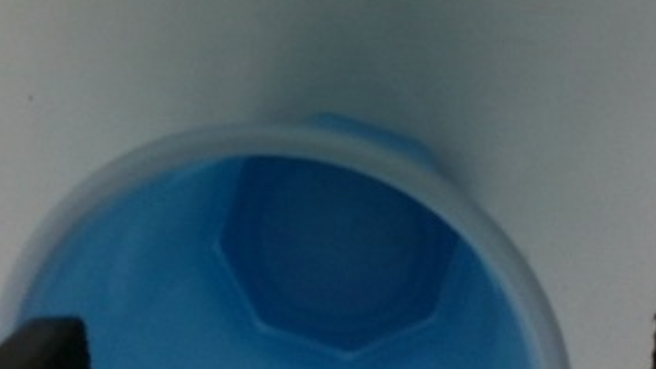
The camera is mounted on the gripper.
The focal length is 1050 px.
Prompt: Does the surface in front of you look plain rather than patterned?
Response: Yes, it looks plain.

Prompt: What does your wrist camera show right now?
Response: It shows a close, slightly blurry view into a blue cup-like container with a pale rim and a many-sided base, on a plain greyish surface, with a dark shape at the lower left edge.

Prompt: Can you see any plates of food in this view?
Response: No, there's no food.

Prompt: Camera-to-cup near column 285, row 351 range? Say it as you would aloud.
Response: one hundred ninety-one millimetres

